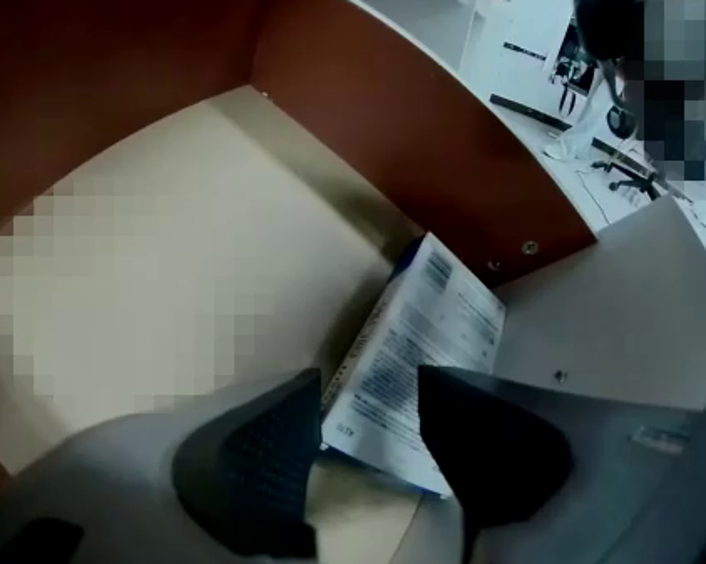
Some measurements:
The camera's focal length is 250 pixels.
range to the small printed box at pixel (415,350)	13.1 cm.
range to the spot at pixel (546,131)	168.2 cm.
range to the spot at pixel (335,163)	18.1 cm.
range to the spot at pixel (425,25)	39.8 cm.
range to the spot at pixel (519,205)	14.2 cm.
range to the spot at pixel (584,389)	9.1 cm.
